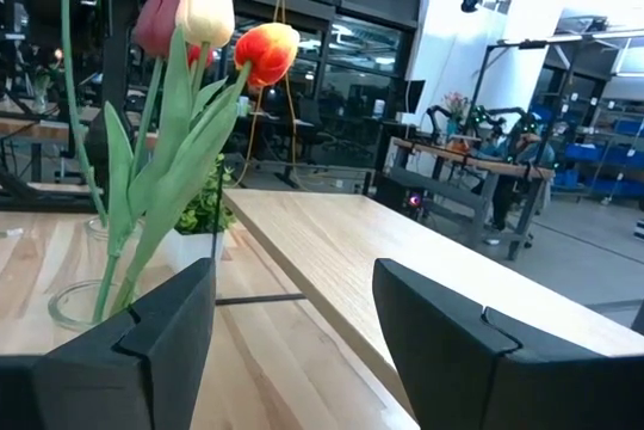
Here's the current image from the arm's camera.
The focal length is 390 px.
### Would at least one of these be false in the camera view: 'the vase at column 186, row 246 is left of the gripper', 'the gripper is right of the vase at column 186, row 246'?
No

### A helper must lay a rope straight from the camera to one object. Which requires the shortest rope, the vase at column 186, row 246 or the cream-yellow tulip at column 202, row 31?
The cream-yellow tulip

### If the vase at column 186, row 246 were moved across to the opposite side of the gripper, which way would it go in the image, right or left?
Right

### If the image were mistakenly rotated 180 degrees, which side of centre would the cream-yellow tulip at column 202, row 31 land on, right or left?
Right

